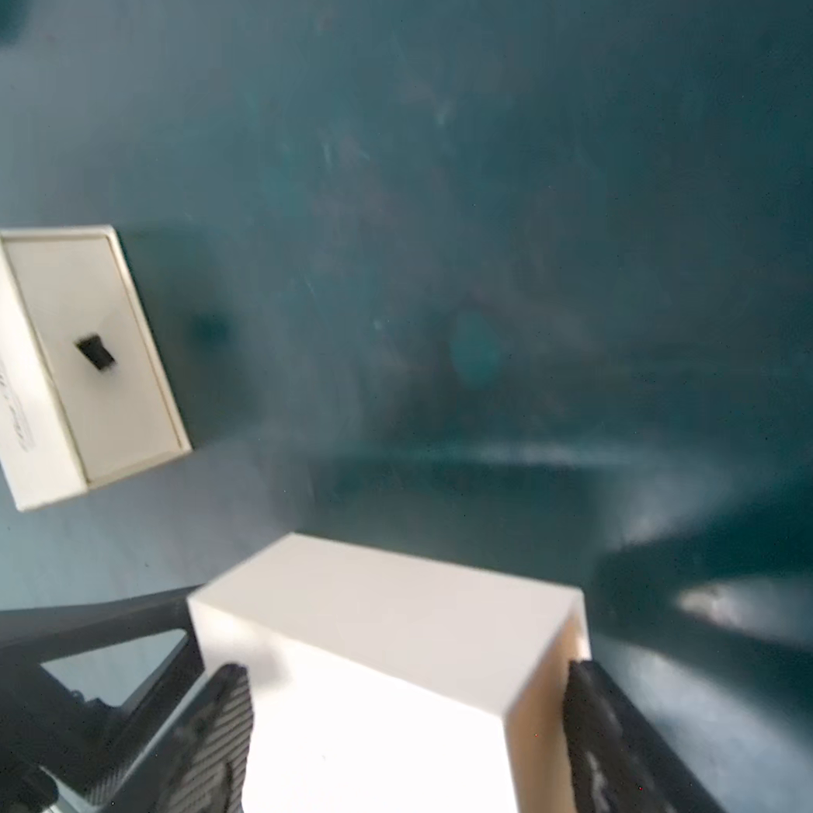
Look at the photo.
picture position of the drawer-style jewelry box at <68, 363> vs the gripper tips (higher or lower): higher
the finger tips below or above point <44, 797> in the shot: above
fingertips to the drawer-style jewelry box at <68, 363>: 10.7 cm to the left / 2.2 cm up / 9.5 cm forward
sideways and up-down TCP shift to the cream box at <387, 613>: 0.1 cm to the left / 0.3 cm up
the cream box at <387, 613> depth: 10.8 cm
